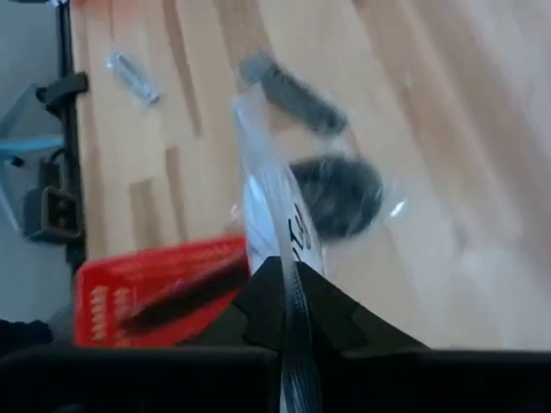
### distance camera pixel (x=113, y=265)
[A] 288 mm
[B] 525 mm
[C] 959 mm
[A]

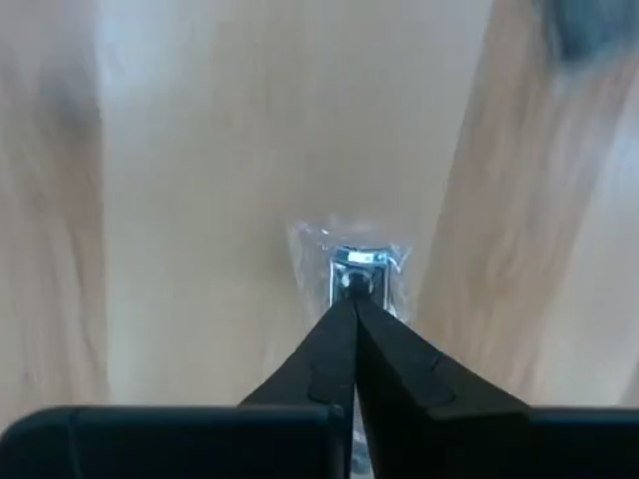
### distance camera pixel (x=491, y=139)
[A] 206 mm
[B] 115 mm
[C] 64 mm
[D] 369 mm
[B]

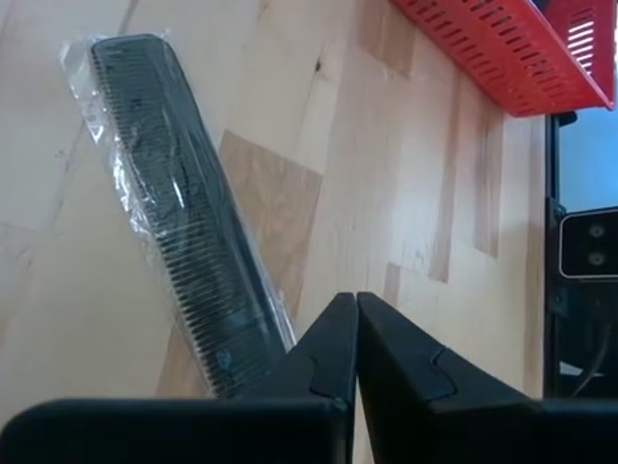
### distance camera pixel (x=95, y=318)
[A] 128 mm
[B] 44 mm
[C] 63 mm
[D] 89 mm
[A]

